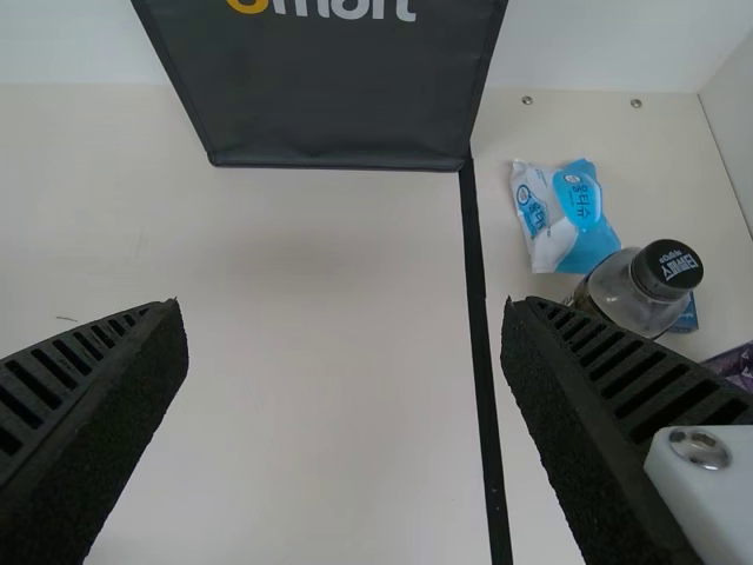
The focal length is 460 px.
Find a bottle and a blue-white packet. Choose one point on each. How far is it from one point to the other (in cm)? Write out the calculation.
Bottle: at (639, 288), depth ≈ 31.8 cm
Blue-white packet: at (568, 232), depth ≈ 44.0 cm
Offset across the image ≈ 5.2 cm
Depth offset = 44.0 - 31.8 = 12.2 cm
Total distance = sqrt(offset across the image^2 + depth offset^2) = sqrt(5.2^2 + 12.2^2) = 13.3 cm
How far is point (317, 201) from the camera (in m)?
0.52
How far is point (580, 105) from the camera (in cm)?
58.6
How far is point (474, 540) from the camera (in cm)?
38.1
